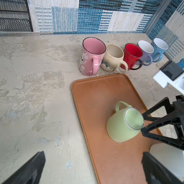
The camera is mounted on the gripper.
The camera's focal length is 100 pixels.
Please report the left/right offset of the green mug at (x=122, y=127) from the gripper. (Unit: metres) right: 0.079
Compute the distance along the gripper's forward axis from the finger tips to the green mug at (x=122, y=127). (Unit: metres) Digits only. 0.137
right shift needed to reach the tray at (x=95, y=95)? yes
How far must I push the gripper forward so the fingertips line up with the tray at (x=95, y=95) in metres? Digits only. 0.283
